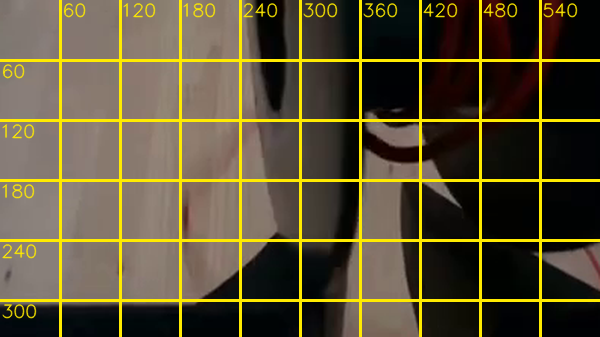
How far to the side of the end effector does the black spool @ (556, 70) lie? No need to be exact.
Right by 2 cm
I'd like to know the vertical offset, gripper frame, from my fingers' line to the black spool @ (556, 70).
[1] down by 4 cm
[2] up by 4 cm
2
